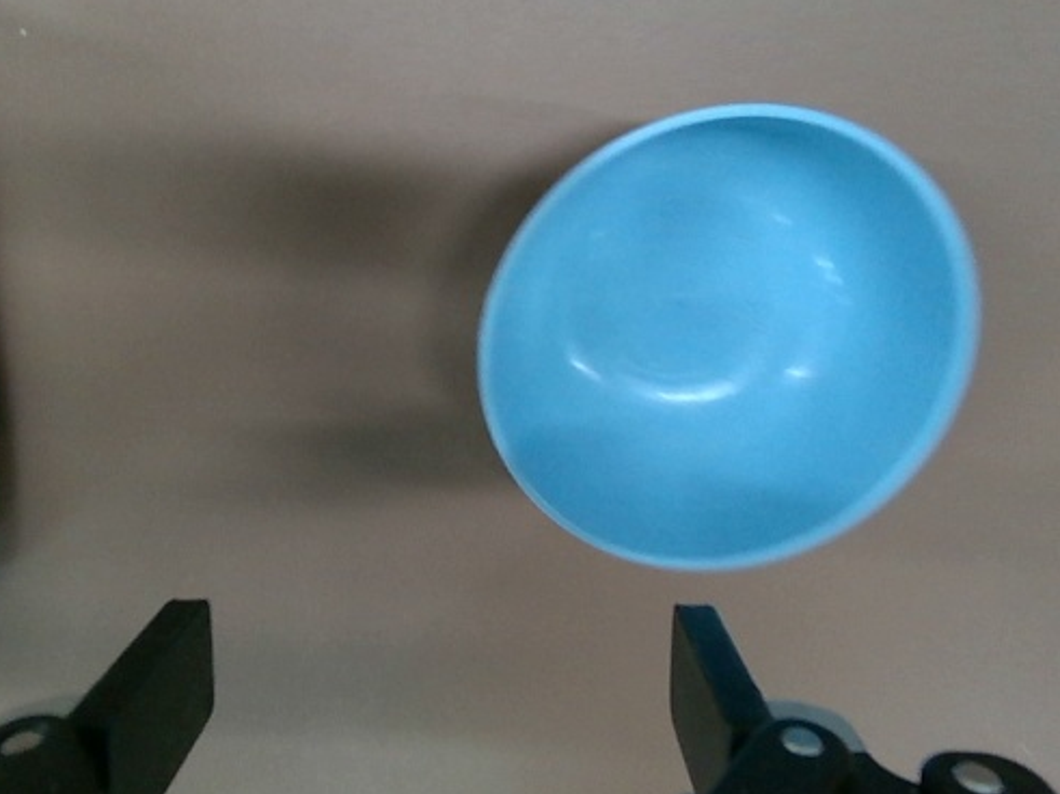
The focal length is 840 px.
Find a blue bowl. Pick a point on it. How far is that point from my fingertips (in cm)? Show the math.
Where the fingertips would meet: at (444, 627), depth ~ 16.4 cm
Blue bowl: at (732, 333), depth ~ 26.6 cm
Forward = object depth - fingertip depth = 26.6 - 16.4 = 10.2 cm
Right of the fingertips ~ 8.5 cm
Down from the fingertips ~ -5.5 cm
Distance = sqrt(forward**2 + right**2 + down**2) = sqrt(10.2**2 + 8.5**2 + (-5.5)**2) = 14.4 cm
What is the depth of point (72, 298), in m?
0.266
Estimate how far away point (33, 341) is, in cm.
27.0
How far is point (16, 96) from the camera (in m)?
0.244
